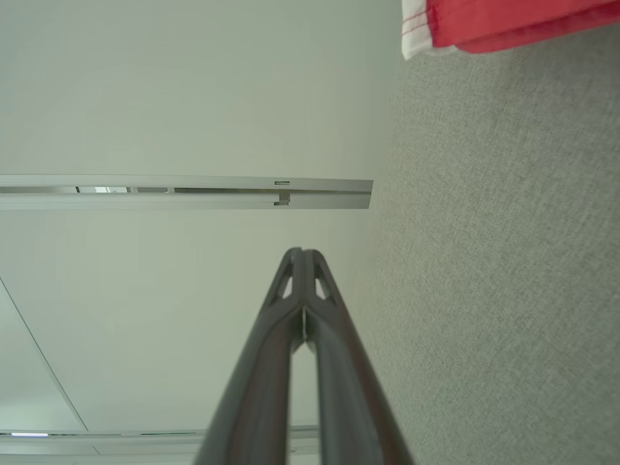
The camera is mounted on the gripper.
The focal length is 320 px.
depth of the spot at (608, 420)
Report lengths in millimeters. Roughly 130 millimeters from the viewpoint.
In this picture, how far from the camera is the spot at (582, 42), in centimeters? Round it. The spot at (582, 42) sits about 14 centimeters away.
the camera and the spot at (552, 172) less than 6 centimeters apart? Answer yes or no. no
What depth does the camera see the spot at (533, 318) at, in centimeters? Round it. It's roughly 17 centimeters from the lens.
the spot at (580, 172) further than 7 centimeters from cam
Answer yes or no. yes
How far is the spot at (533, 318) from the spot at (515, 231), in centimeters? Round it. They're about 5 centimeters apart.
